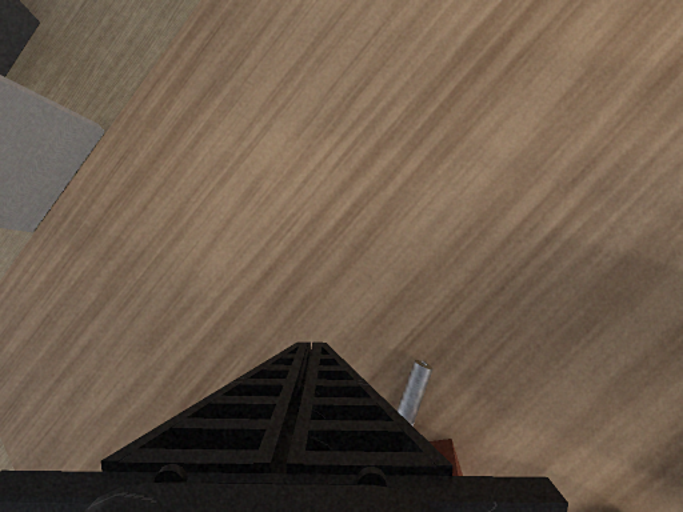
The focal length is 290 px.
lateral gap from the gripper to the battery = right by 0.052 m
fingertip proximity the spot at [560, 395] or the spot at [495, 380] = the spot at [495, 380]
fingertip offset to the spot at [526, 10] = right by 0.121 m, then up by 0.179 m, then forward by 0.066 m
the battery up/down from approach axis (gripper frame) = down by 0.031 m
gripper advance to level with the battery = 0.023 m
